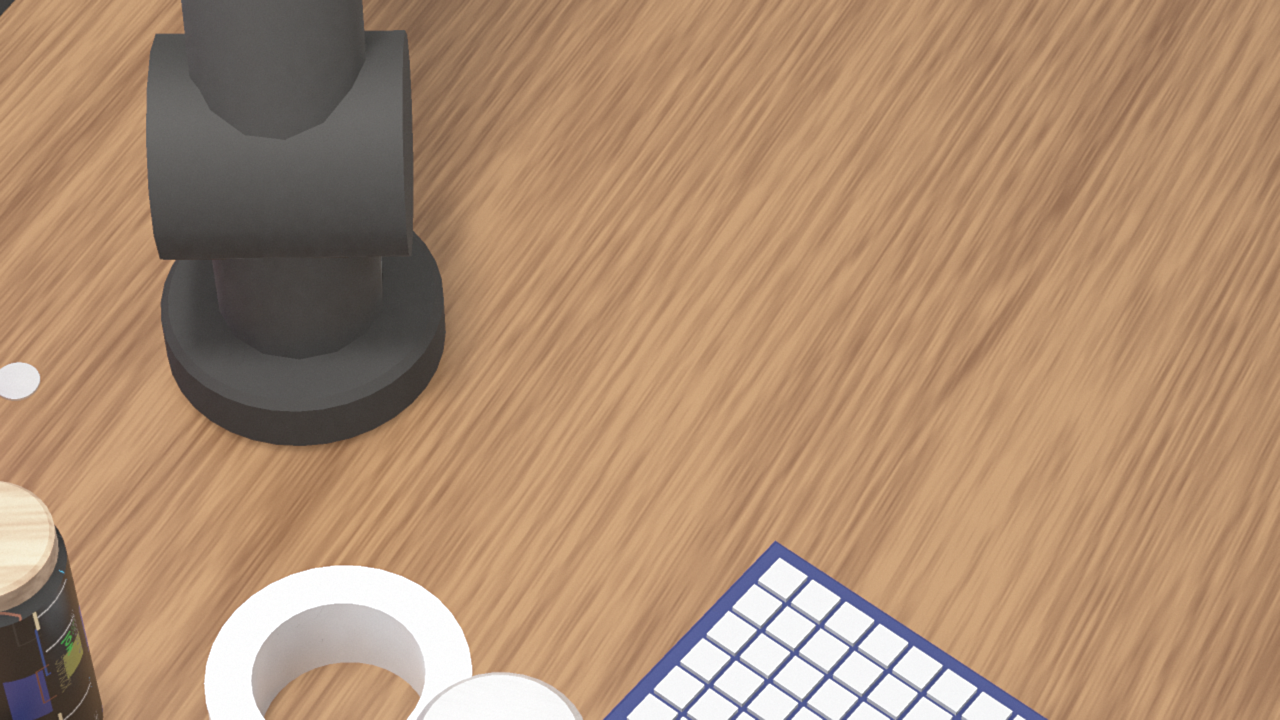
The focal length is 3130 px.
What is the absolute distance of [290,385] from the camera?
1473 mm

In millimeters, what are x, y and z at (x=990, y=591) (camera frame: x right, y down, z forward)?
(162, 107, 1447)

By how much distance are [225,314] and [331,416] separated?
0.239 ft

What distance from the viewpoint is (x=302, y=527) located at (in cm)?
146.5

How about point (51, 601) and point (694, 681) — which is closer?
point (51, 601)

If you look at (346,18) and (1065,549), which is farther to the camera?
(1065,549)

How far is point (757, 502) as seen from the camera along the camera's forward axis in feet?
4.85

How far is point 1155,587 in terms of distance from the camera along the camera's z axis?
144.9cm

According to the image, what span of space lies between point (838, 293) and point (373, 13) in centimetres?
30.9

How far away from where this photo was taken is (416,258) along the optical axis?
59.96 inches

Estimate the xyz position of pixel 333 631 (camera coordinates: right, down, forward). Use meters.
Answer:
(-0.137, 0.121, 1.398)

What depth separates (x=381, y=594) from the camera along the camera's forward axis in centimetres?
138.4

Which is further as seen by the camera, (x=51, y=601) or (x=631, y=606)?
(x=631, y=606)

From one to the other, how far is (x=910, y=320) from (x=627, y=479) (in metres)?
0.17

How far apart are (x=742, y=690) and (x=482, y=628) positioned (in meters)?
0.13

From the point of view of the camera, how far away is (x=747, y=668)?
1.40 meters

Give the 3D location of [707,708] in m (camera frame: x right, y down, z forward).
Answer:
(0.030, 0.154, 1.386)

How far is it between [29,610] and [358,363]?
0.835 feet

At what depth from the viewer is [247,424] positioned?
1.48 meters

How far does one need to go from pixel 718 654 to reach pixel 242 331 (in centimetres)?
27.8

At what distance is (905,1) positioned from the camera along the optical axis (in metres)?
1.69
